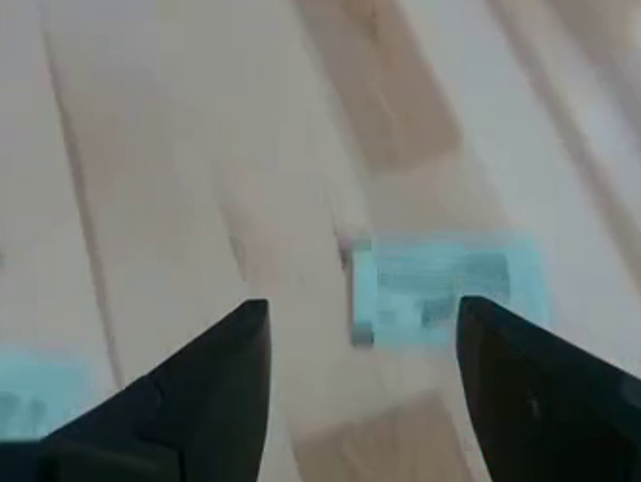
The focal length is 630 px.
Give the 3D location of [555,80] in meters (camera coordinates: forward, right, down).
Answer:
(0.238, 0.090, -0.062)

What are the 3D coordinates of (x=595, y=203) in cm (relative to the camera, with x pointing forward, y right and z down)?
(21.8, 9.6, -1.3)

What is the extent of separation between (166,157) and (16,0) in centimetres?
9.2

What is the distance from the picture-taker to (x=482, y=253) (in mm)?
207

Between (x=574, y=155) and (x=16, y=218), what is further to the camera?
(x=574, y=155)

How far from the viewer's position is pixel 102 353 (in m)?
0.185

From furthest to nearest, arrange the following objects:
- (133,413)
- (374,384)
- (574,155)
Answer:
(574,155)
(374,384)
(133,413)

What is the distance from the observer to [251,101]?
0.733ft

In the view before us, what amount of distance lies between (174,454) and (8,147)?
18.4 centimetres

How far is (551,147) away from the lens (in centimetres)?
22.6

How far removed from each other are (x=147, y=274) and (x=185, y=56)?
0.086m

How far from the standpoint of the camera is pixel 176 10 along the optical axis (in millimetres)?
237

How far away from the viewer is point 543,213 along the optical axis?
215mm

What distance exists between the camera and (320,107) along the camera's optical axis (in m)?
0.225

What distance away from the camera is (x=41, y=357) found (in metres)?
0.183

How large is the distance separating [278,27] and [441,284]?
11.6 centimetres

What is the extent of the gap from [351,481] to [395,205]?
8.8 cm

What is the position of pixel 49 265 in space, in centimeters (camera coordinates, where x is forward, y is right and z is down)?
(19.4, -8.5, 0.7)

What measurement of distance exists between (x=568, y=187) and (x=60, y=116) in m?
0.180

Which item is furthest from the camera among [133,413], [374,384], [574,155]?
[574,155]

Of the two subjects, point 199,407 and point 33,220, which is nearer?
point 199,407

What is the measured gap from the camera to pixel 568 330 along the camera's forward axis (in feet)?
0.653

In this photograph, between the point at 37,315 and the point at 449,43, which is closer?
the point at 37,315
